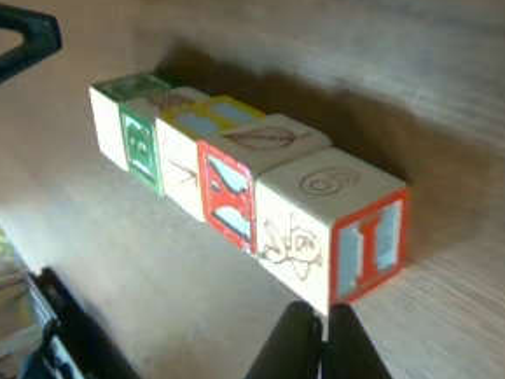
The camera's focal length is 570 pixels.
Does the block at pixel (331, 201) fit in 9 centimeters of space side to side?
yes
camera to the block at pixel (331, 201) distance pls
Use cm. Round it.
14
